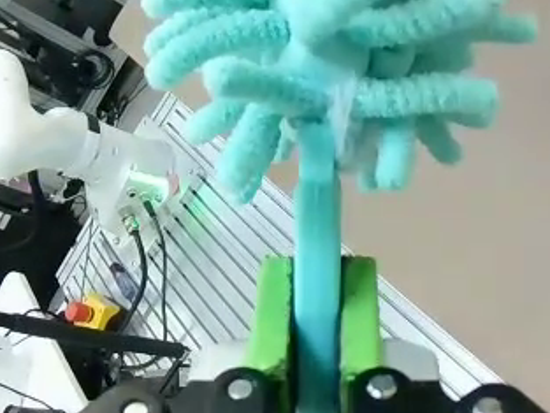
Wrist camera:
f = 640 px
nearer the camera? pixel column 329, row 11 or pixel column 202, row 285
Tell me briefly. It looks like pixel column 329, row 11 is nearer.
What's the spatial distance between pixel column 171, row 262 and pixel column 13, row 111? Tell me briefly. Close to 15.1 inches.
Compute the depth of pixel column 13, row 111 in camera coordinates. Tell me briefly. That's 36.5 inches.
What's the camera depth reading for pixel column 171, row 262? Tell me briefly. Close to 44.1 inches.
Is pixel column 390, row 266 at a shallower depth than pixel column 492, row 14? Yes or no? No
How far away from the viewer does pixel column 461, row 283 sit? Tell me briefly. Its depth is about 24.7 inches.
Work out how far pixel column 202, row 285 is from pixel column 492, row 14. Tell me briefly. Estimated: 38.6 inches.
